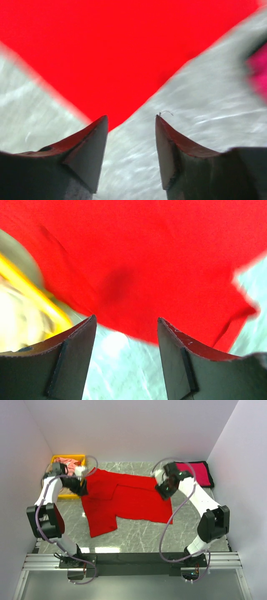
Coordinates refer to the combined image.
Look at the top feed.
How far are the gripper fingertips from the red cloth at (x=116, y=46), in cm?

14.7 cm

